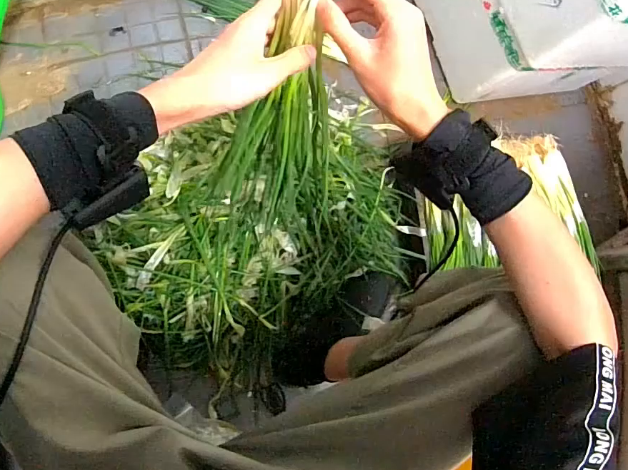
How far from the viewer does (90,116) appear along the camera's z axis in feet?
0.81

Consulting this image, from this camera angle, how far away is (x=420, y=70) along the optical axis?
317 mm

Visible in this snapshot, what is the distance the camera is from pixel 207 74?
0.978 feet

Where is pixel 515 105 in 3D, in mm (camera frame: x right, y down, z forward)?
(602, -352, 1138)

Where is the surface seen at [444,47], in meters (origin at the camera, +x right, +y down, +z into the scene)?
(0.335, -0.440, 0.960)

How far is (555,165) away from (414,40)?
60.1 cm

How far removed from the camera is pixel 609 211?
4.016 feet

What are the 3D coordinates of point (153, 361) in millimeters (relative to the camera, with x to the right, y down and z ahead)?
(-283, 237, 736)

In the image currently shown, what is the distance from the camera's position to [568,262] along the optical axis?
0.30m

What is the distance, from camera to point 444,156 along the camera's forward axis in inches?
13.04

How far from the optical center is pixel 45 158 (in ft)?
0.75

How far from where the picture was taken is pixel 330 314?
2.670 feet

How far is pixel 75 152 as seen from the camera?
0.796 ft

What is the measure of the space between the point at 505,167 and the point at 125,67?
774 mm

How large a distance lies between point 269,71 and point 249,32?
36 mm

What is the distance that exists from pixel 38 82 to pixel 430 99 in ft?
2.58
